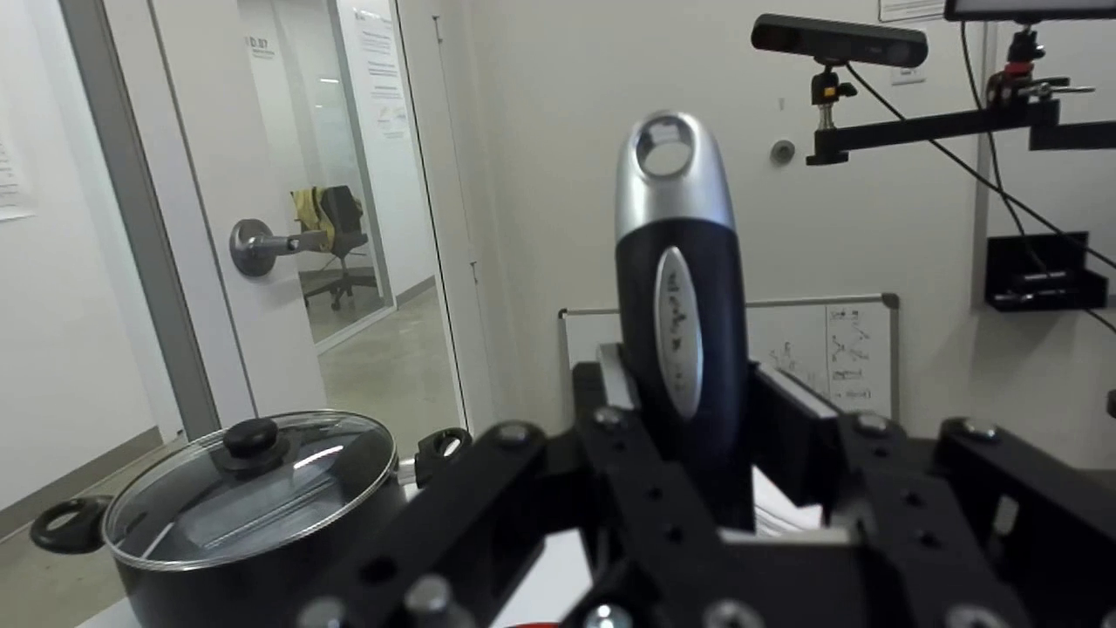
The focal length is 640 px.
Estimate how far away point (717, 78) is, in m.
1.694
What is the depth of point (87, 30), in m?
0.839
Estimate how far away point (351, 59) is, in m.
4.170
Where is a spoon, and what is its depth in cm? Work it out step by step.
Position in the image: (680, 324)
Opposite edges: (622, 327), (744, 317)
Span in the image = √((744 − 622)² + (327 − 317)²) = 122 px
Physical span ≈ 2.8 cm
Depth = focal length × physical span ÷ span in the image = 640 × 2.8 ÷ 122 = 14.7 cm
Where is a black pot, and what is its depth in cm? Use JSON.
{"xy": [210, 593], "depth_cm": 48.5}
